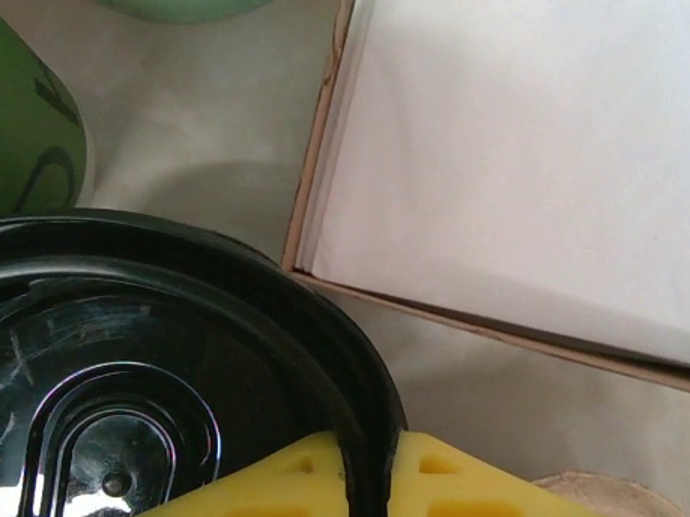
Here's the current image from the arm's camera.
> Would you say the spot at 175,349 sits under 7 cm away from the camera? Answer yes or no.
no
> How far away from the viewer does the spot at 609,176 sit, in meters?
Estimated at 0.137 m.
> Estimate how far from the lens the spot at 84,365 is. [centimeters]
The depth is 9.6 cm.
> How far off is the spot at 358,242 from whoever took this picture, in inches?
5.4 in or so.
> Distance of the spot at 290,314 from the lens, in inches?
3.2 in, roughly.
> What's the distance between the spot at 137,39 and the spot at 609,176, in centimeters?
Close to 14.1 cm.
